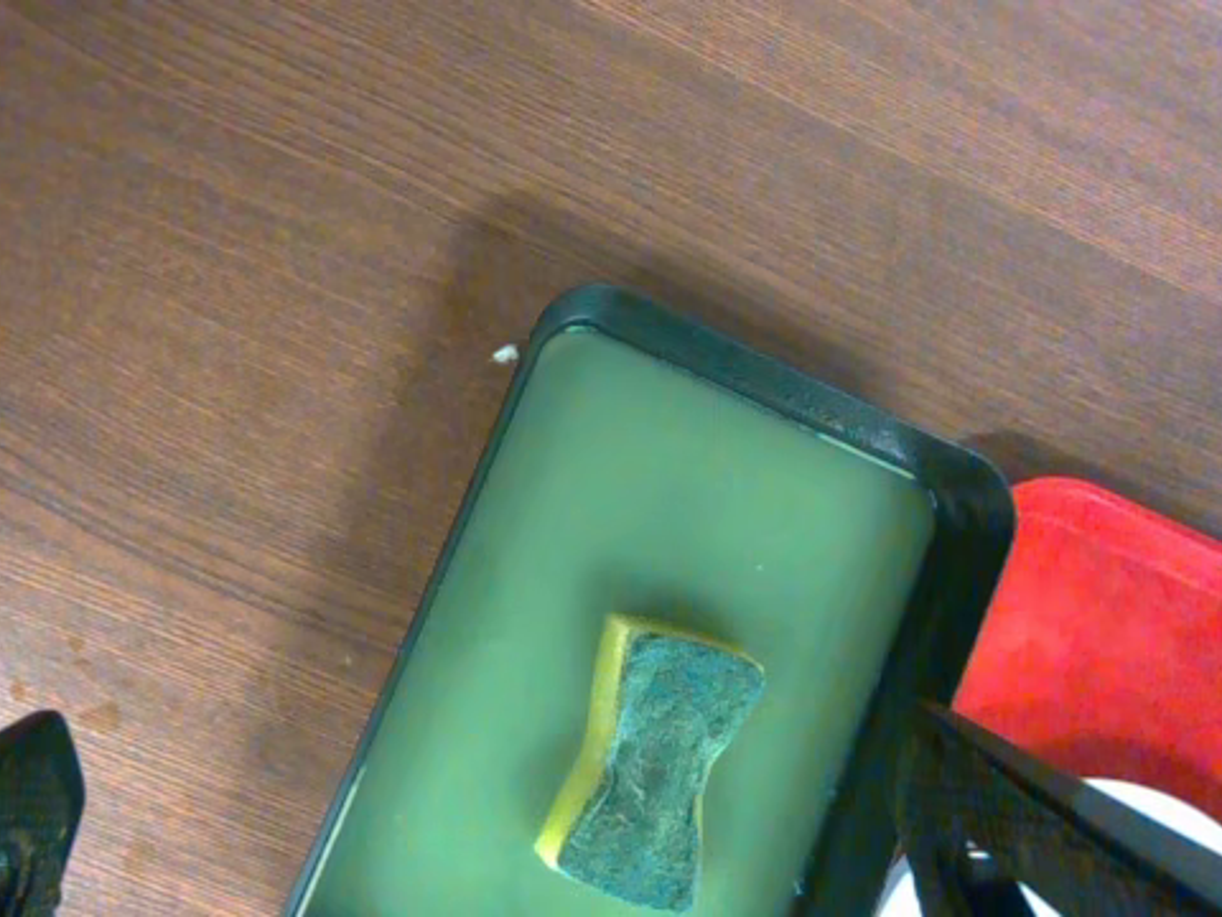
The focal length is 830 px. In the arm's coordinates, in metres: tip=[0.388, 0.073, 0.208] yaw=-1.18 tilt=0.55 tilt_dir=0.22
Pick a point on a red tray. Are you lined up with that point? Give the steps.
Red tray: at (1136, 663)
Spot straight below the gripper: (433, 602)
Gap right in the image ≈ 0.289 m
Gap up in the image ≈ -0.027 m
Image right, in the arm's axes = (cos(yaw), sin(yaw)) = (cos(-1.18), sin(-1.18)) = (0.381, -0.925)
Image up, in the arm's axes = (-sin(yaw), cos(yaw)) = (0.925, 0.381)
Move = gap right × image right + gap up × image up = 0.289 × (0.381, -0.925) + (-0.027) × (0.925, 0.381) = (0.085, -0.278) m
Target = tip + move = (0.388, 0.073) + (0.085, -0.278) = (0.473, -0.205) m
Distance to move = √(0.085² + (-0.278)²) = 0.291 m
Lined up (within 0.02 m)? 0.291 ≥ 0.02, so no
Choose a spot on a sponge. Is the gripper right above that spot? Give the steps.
Sponge: at (678, 686)
Spot straight below the gripper: (433, 602)
Gap right in the image ≈ 0.086 m
Gap up in the image ≈ -0.029 m
Image right, in the arm's axes = (cos(yaw), sin(yaw)) = (cos(-1.18), sin(-1.18)) = (0.381, -0.925)
Image up, in the arm's axes = (-sin(yaw), cos(yaw)) = (0.925, 0.381)
Move = gap right × image right + gap up × image up = 0.086 × (0.381, -0.925) + (-0.029) × (0.925, 0.381) = (0.006, -0.091) m
Target = tip + move = (0.388, 0.073) + (0.006, -0.091) = (0.394, -0.018) m
Distance to move = √(0.006² + (-0.091)²) = 0.091 m
Lined up (within 0.02 m)? 0.091 ≥ 0.02, so no
